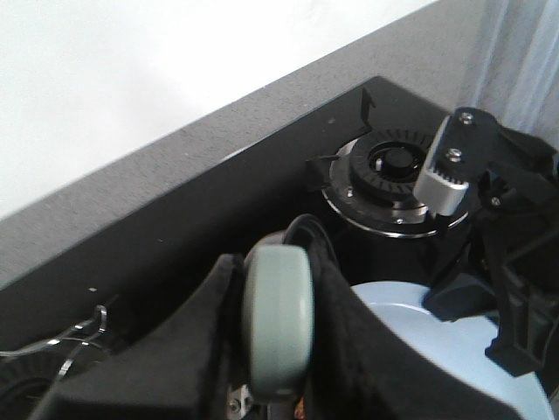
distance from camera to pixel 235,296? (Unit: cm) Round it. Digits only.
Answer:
10
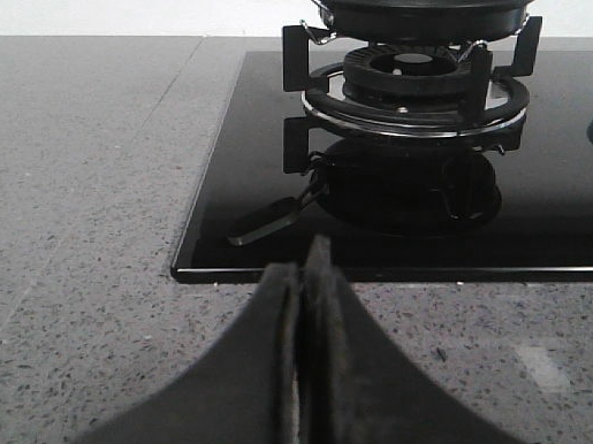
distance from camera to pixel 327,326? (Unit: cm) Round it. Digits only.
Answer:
9
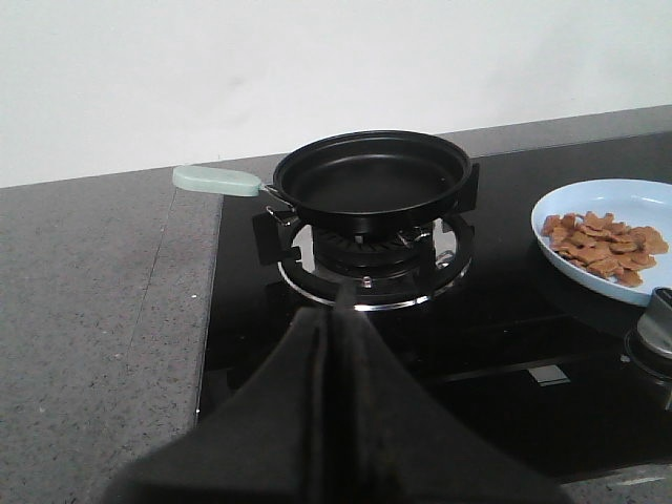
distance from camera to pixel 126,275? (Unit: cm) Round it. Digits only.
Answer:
48
